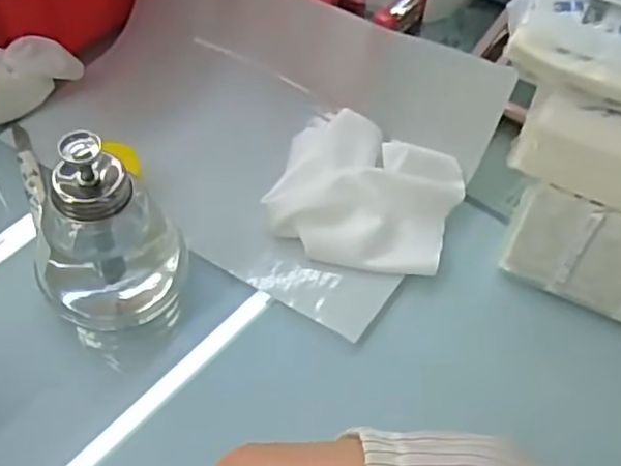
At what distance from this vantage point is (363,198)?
39.6 centimetres

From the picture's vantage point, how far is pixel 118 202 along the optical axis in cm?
31.4

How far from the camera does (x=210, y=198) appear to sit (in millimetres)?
413

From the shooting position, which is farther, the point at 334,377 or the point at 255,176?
the point at 255,176

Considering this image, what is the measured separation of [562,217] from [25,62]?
0.340m

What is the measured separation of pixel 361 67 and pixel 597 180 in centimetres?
15.7

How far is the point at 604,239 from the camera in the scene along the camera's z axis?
1.160ft

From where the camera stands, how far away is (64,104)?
0.452m

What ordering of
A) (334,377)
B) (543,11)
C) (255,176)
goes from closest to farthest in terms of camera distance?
(543,11), (334,377), (255,176)

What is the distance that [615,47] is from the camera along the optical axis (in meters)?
0.312

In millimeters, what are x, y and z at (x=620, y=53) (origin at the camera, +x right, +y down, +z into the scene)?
(129, -72, 309)

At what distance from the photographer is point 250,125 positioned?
43.8 centimetres

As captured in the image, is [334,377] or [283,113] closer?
[334,377]

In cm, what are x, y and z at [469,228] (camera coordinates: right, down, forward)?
(9.4, 0.0, 41.6)

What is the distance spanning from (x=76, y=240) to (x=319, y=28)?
198 mm

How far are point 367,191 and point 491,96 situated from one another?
0.301 feet

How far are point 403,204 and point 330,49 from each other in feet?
0.347

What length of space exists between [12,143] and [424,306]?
282mm

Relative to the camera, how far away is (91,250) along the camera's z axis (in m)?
0.341

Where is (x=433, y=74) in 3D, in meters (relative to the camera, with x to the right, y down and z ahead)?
(0.070, -0.090, 0.423)

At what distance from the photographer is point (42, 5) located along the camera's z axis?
1.493ft

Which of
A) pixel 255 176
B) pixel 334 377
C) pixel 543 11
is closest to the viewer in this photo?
pixel 543 11
